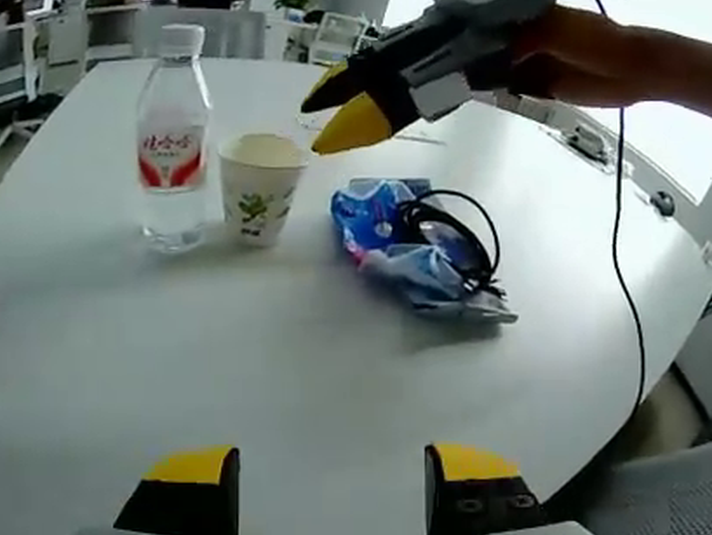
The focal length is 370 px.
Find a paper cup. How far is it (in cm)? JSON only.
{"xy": [258, 190], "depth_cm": 26.3}
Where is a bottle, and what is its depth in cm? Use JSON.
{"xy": [173, 115], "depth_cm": 20.2}
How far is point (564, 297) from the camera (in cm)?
37.0
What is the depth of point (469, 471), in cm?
8.7
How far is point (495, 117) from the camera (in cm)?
112.5
